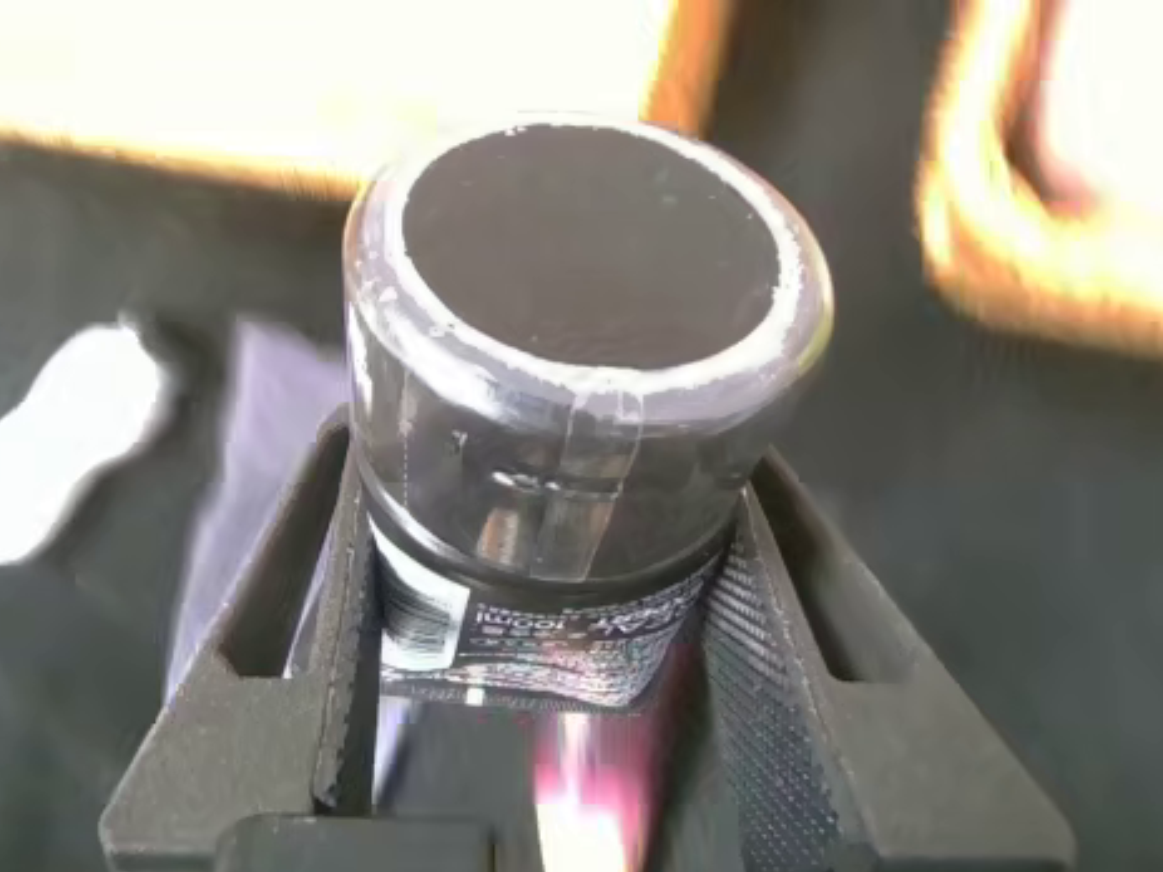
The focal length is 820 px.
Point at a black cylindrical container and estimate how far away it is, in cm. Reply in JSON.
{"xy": [591, 305], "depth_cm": 7.8}
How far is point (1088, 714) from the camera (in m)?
0.216
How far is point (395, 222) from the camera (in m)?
0.083
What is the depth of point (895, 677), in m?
0.080
